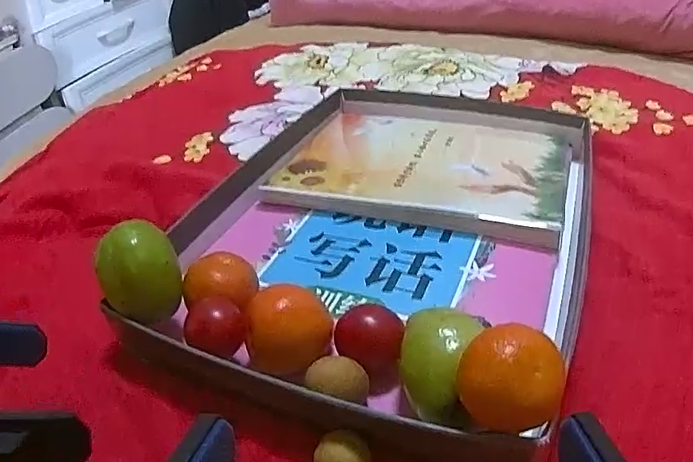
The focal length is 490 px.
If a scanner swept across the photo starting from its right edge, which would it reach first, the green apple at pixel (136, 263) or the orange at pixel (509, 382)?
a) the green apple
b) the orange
b
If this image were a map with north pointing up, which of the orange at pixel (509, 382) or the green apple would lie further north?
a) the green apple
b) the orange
a
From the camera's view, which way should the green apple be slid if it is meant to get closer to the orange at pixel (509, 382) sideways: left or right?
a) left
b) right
b
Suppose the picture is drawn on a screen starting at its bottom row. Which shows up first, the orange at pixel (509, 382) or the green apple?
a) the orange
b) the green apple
a
